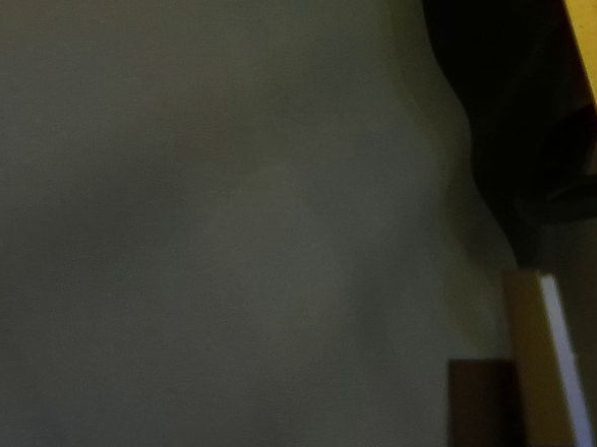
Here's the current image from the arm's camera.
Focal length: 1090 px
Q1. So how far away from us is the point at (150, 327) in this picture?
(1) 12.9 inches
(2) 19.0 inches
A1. 1

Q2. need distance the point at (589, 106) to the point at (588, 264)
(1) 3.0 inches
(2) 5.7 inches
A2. 1

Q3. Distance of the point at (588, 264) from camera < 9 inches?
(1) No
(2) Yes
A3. 1

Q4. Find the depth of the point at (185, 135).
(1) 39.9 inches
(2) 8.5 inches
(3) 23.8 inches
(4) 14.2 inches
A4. 4

